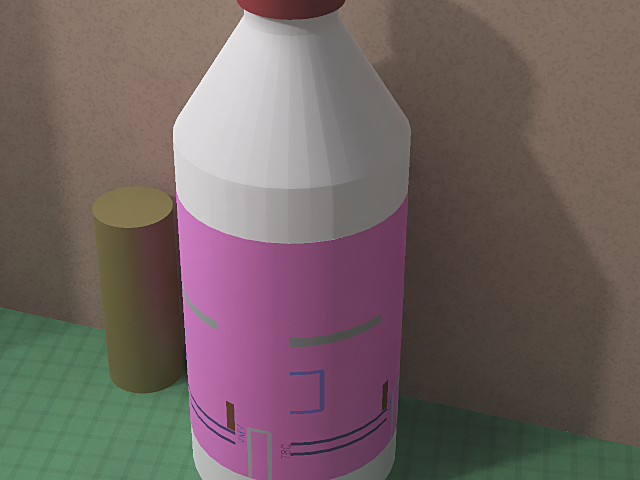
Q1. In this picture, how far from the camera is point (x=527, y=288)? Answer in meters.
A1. 0.426 m

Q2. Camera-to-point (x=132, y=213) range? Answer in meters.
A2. 0.437 m

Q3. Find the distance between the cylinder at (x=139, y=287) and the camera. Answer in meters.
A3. 0.443 m

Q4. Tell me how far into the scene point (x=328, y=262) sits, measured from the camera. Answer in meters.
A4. 0.364 m

